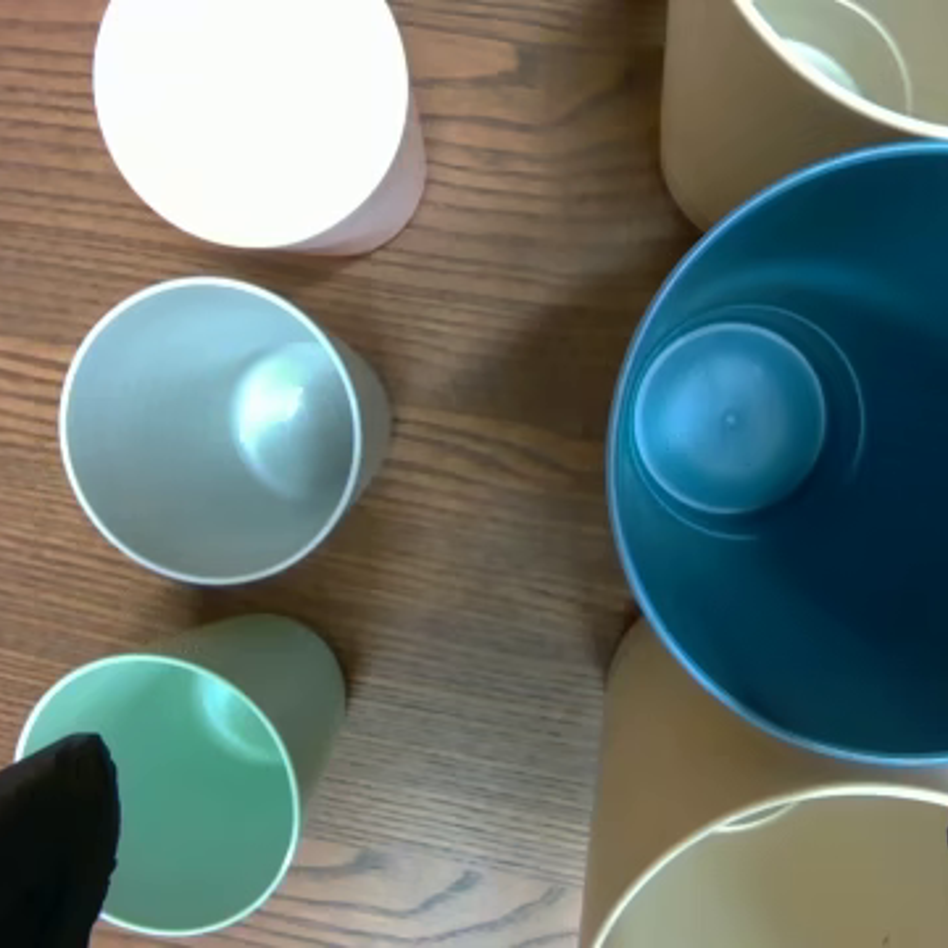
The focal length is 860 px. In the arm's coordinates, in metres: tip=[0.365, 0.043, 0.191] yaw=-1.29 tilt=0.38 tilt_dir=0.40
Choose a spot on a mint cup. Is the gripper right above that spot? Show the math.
Mint cup: pixel (214, 709)
Going straight down, the gripper lands at: (567, 530)
Offset right in the picture ≈ -0.125 m
Offset up in the picture ≈ -0.066 m
Picture right, in the arm's axes = (cos(yaw), sin(yaw)) = (cos(-1.29), sin(-1.29)) = (0.277, -0.961)
Picture up, in the arm's axes = (-sin(yaw), cos(yaw)) = (0.961, 0.277)
Move = offset right × picture right + offset up × picture up = -0.125 × (0.277, -0.961) + (-0.066) × (0.961, 0.277) = (-0.098, 0.102) m
Goal = tip + move = (0.365, 0.043) + (-0.098, 0.102) = (0.267, 0.145) m
Length of the move = √((-0.098)² + 0.102²) = 0.141 m
Lined up (within 0.02 m)? 0.141 ≥ 0.02, so no
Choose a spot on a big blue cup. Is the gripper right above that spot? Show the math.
Big blue cup: pixel (928, 412)
Going straight down, the gripper lands at: (567, 530)
Offset right in the picture ≈ 0.091 m
Offset up in the picture ≈ 0.041 m
Picture right, in the arm's axes = (cos(yaw), sin(yaw)) = (cos(-1.29), sin(-1.29)) = (0.277, -0.961)
Picture up, in the arm's axes = (-sin(yaw), cos(yaw)) = (0.961, 0.277)
Move = offset right × picture right + offset up × picture up = 0.091 × (0.277, -0.961) + 0.041 × (0.961, 0.277) = (0.065, -0.076) m
Goal = tip + move = (0.365, 0.043) + (0.065, -0.076) = (0.430, -0.033) m
Length of the move = √(0.065² + (-0.076)²) = 0.100 m
Lined up (within 0.02 m)? 0.100 ≥ 0.02, so no
